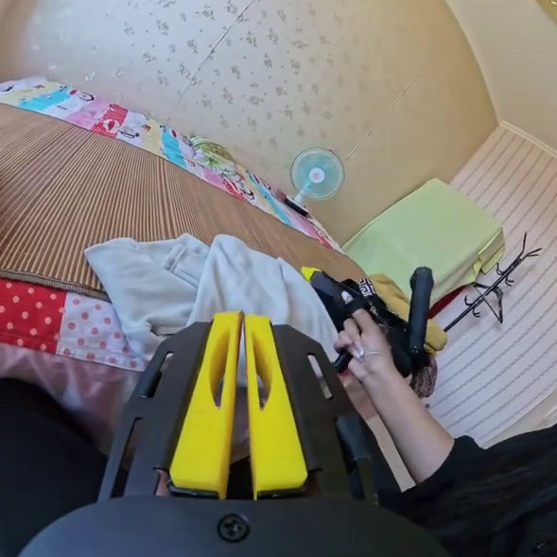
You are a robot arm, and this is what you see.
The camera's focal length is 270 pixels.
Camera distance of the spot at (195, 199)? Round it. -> 4 ft.
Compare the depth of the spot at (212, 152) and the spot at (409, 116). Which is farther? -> The spot at (409, 116).
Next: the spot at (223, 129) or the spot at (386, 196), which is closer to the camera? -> The spot at (223, 129).
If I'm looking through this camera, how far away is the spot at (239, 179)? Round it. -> 7 ft.
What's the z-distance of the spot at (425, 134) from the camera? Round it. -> 9 ft.
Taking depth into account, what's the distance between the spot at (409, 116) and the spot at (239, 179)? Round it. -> 7 ft.
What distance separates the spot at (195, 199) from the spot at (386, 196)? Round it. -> 9 ft.
